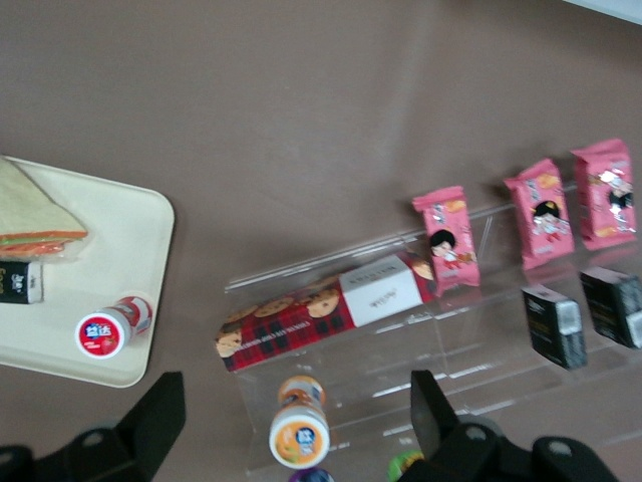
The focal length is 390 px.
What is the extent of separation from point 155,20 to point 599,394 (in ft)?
2.525

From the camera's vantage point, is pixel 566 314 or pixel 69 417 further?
pixel 69 417

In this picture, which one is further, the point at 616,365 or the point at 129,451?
the point at 616,365

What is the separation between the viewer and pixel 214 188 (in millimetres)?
496

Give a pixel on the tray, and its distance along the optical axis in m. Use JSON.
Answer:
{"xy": [130, 231], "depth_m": 0.496}

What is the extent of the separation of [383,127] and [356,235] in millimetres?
143

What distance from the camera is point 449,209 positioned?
438 millimetres

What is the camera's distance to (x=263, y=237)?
0.504 m

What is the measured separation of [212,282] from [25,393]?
298 mm

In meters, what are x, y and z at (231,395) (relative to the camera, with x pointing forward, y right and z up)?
(0.525, -0.128, -0.209)

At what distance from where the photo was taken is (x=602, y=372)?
53.3 centimetres

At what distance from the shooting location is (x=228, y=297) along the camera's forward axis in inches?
20.08

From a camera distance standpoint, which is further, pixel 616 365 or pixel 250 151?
pixel 616 365

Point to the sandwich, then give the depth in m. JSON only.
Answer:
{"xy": [35, 216], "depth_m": 0.492}

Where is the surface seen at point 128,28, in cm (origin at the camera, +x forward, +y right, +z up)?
(47.2, -24.3, 26.3)

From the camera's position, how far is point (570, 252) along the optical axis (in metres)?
0.452

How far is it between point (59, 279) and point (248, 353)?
11.57 inches

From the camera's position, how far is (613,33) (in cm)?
48.6

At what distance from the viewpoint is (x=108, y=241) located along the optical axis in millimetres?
497
